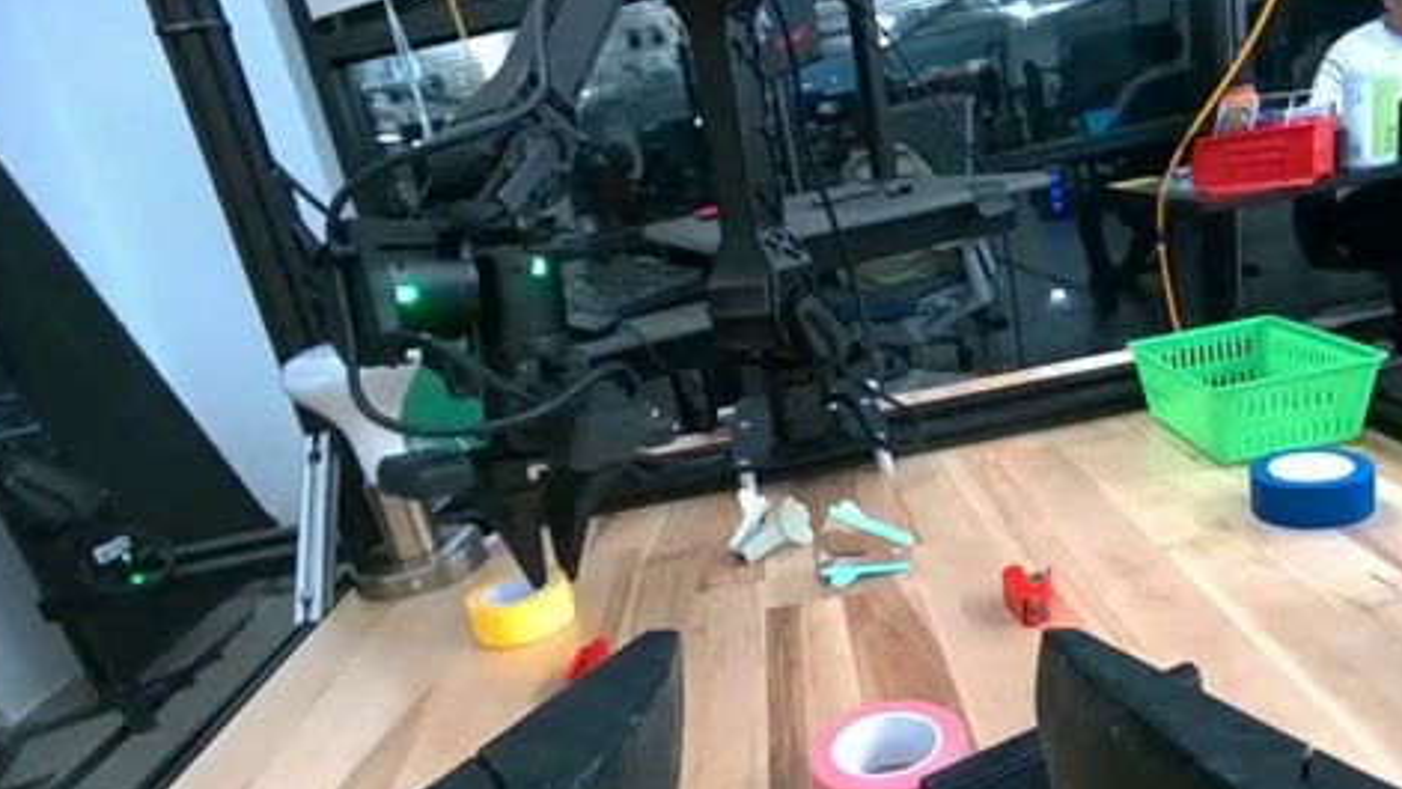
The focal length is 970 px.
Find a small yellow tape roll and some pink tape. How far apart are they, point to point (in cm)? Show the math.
Small yellow tape roll: at (516, 614), depth ~ 57.3 cm
Pink tape: at (888, 742), depth ~ 37.3 cm
Offset in the image plane ~ 20.2 cm
Depth offset = 57.3 - 37.3 = 20.0 cm
Straight-line distance = sqrt(offset in the image plane**2 + depth offset**2) = sqrt(20.2**2 + 20.0**2) = 28.4 cm
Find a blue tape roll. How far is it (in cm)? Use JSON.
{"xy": [1311, 486], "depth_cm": 51.7}
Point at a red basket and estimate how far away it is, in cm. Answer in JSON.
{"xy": [1284, 156], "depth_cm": 222.6}
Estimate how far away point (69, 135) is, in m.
2.259
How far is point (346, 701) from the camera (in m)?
0.548
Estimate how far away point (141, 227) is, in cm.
236.8
